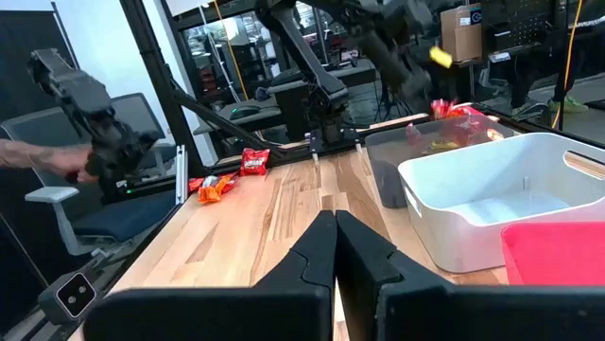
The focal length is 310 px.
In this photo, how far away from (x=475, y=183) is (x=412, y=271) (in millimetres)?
404

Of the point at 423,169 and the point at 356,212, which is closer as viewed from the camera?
the point at 423,169

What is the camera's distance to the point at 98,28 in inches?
108.72

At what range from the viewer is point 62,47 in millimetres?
2133

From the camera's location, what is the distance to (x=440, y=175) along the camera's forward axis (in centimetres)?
41.0

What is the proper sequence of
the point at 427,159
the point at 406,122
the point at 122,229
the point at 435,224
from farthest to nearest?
the point at 122,229, the point at 406,122, the point at 427,159, the point at 435,224

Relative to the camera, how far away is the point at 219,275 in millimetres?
412

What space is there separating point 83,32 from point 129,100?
66.1cm

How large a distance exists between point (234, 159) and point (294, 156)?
7.69 inches

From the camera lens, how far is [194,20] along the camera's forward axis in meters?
3.399

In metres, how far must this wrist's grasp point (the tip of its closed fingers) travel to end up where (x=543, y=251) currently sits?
0.248

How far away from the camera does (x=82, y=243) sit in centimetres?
153.8

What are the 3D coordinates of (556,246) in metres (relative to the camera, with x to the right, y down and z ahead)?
(0.208, 0.063, 0.256)

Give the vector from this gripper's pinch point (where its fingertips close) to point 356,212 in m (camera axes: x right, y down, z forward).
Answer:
(0.065, 0.046, 0.370)

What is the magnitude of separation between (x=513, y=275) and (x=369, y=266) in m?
0.238

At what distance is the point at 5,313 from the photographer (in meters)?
1.827

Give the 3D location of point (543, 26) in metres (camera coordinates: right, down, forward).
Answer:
(1.534, -0.941, 1.994)

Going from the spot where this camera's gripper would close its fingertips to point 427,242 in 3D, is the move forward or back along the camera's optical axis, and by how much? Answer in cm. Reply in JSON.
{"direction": "forward", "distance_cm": 23.0}

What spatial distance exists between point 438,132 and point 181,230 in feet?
1.666

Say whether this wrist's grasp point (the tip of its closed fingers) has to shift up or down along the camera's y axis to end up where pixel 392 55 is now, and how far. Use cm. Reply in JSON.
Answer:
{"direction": "up", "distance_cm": 22.9}

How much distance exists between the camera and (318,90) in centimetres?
70.6

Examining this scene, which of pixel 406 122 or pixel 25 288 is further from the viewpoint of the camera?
pixel 25 288

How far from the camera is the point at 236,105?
158.3 cm

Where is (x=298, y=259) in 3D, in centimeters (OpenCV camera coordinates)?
(-0.2, 2.0, 7.0)

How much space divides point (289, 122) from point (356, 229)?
1143mm

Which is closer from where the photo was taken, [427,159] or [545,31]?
[427,159]

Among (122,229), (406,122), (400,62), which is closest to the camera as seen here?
(400,62)
